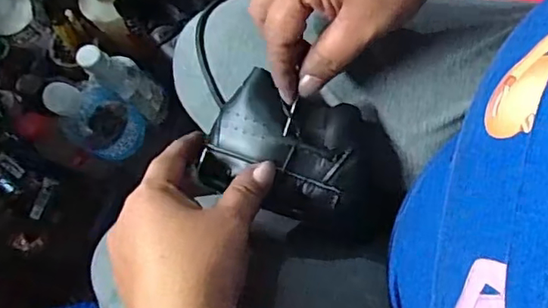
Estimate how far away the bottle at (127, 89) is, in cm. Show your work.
Opposite edges: (80, 48), (167, 114)
True size ≈ 14.4 cm
Size in pixels = sqrt((167 - 80)^2 + (114 - 48)^2) = 109 px
Focal length ≈ 560 px
Distance = focal length * true size / size in pixels = 560 * 14.4 / 109 = 74.0 cm
